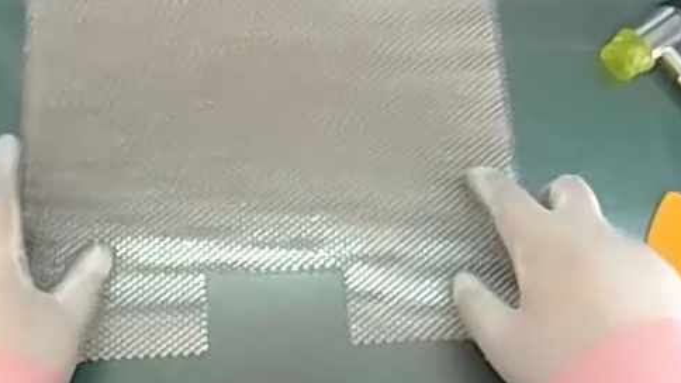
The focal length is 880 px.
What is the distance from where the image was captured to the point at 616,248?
1.458 feet

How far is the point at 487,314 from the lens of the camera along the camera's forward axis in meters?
0.447

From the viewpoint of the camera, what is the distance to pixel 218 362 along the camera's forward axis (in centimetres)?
52.3

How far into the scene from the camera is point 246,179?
1.640ft

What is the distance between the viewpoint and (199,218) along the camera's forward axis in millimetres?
489

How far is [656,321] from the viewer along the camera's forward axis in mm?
414

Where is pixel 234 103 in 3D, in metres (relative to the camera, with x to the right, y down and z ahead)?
(-0.062, -0.051, 0.509)

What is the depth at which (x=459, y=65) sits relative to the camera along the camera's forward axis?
0.519 m

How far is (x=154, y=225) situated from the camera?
0.482 metres

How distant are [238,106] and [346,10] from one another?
8.9cm

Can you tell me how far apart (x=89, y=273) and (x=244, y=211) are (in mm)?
91

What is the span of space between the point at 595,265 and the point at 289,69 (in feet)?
0.666

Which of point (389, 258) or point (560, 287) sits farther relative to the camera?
point (389, 258)

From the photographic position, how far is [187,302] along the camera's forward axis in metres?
0.480

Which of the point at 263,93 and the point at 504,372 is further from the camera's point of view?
the point at 263,93

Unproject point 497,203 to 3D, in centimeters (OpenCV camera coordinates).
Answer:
(7.9, 0.5, 45.8)

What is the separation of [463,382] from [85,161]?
9.52 inches

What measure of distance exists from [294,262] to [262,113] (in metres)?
0.088

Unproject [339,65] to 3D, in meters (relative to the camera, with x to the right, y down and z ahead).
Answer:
(-0.001, -0.075, 0.520)

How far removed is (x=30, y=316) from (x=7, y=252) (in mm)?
32

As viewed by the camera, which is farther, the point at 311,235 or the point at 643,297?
the point at 311,235
